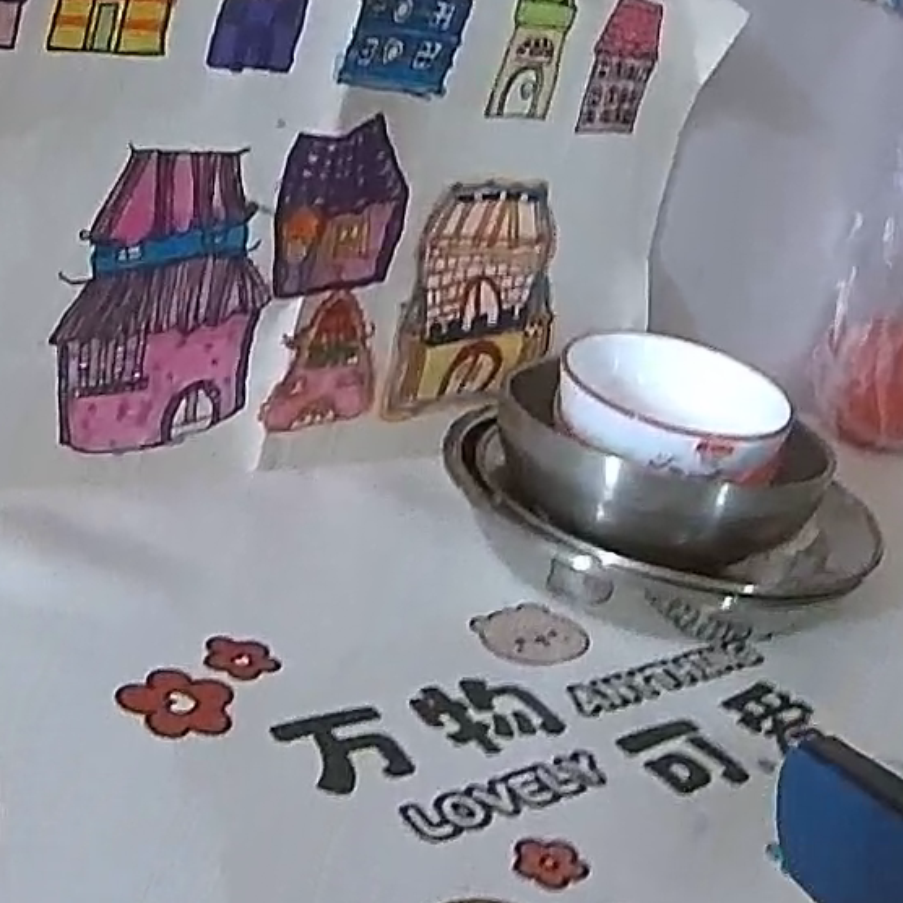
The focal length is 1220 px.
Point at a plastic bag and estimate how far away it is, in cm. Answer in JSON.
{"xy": [900, 367], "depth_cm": 60.7}
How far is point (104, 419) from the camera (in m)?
0.434
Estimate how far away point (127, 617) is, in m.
0.361
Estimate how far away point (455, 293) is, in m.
0.502
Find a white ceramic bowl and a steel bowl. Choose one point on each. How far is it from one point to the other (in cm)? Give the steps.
White ceramic bowl: pixel (665, 403), depth: about 44.7 cm
Steel bowl: pixel (674, 520), depth: about 40.1 cm
Offset in the image plane: about 4.2 cm
Depth offset = 44.7 - 40.1 = 4.6 cm
Total distance = sqrt(offset in the image plane^2 + depth offset^2) = sqrt(4.2^2 + 4.6^2) = 6.2 cm
